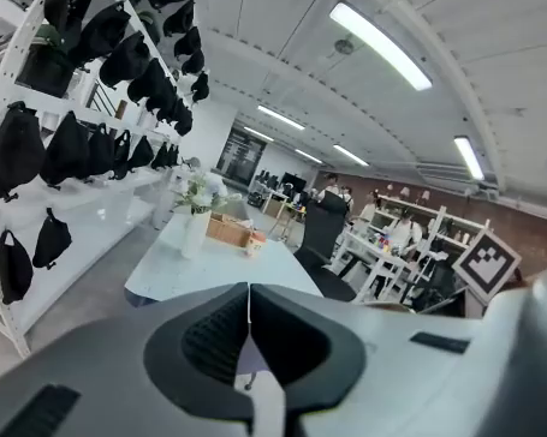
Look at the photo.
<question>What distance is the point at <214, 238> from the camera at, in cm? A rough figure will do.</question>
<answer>90 cm</answer>
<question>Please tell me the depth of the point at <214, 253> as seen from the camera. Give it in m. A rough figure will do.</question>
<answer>0.76 m</answer>
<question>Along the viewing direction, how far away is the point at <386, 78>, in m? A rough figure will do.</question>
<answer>1.90 m</answer>
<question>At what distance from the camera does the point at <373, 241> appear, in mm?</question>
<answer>2721 mm</answer>
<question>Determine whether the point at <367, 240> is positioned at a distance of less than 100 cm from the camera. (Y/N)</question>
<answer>N</answer>
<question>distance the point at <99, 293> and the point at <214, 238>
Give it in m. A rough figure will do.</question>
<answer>0.88 m</answer>
